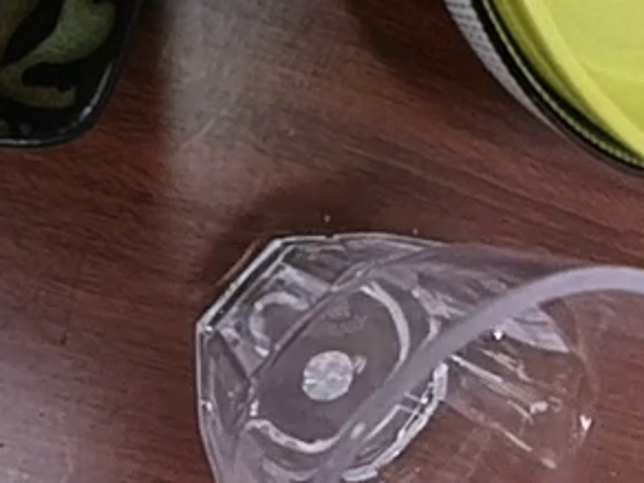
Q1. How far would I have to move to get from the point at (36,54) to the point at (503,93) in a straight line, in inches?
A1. approx. 4.3in

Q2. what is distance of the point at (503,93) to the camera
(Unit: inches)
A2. approx. 7.1in

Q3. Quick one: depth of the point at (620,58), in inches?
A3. approx. 5.8in

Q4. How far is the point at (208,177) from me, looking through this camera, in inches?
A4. approx. 6.5in

